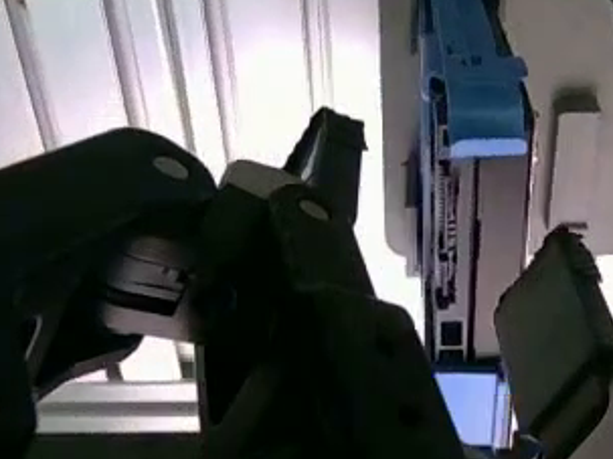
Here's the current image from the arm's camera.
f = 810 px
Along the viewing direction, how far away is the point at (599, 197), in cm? approximately 33.8 cm
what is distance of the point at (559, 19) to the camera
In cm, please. approximately 30.5 cm
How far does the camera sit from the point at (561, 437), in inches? approximately 4.7 in
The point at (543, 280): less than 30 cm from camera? yes
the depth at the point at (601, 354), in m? approximately 0.118 m
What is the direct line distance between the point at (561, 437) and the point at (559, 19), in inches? approximately 8.9 in
